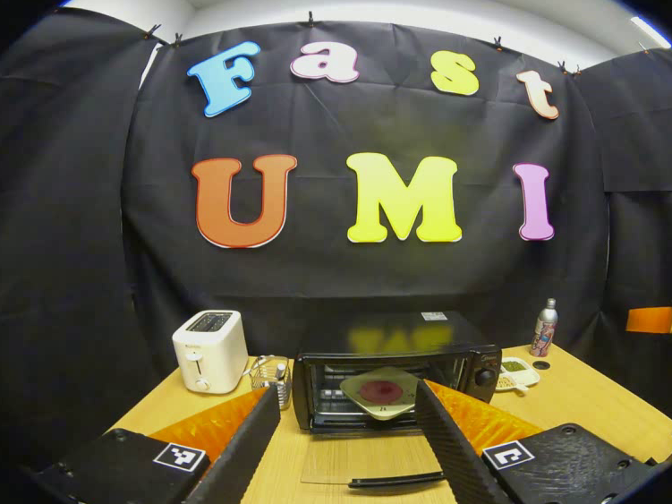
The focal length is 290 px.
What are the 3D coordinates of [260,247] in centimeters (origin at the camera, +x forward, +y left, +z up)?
(75.8, 20.4, 1.5)

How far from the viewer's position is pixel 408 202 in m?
0.774

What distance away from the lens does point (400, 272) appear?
2.499ft

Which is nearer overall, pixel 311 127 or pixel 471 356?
pixel 471 356

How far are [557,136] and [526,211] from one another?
1.227 feet

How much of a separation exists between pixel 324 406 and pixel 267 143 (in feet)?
2.475

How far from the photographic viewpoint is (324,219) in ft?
2.513

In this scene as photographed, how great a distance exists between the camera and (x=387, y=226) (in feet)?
2.551

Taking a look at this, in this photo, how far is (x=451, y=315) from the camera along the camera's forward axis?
1.703 ft

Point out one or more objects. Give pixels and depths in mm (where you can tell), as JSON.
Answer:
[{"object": "small wire basket", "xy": [270, 375]}, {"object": "black electric oven", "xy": [397, 360], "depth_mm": 363}, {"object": "wooden table", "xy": [585, 409]}, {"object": "white toaster", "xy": [209, 349], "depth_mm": 477}]

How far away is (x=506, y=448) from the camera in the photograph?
0.193ft

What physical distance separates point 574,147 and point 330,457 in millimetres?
1258

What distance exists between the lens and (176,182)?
0.715 m

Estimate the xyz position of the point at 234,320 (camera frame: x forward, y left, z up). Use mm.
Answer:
(598, 229, -173)

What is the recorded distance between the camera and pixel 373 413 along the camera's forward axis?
1.240 feet

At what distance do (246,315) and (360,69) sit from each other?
3.034ft

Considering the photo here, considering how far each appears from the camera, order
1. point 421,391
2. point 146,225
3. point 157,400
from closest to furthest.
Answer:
point 421,391 → point 157,400 → point 146,225

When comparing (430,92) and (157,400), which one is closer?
(157,400)
